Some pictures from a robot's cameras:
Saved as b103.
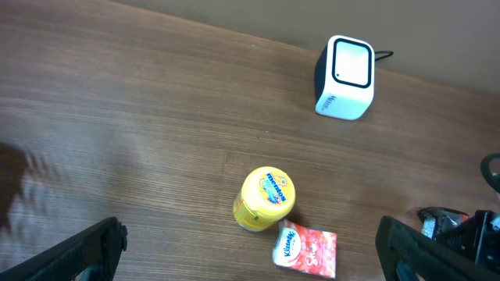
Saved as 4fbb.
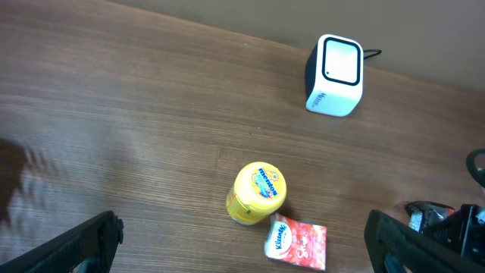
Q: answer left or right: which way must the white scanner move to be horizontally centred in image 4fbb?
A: Left.
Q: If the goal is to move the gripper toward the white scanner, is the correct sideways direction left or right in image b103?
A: Right.
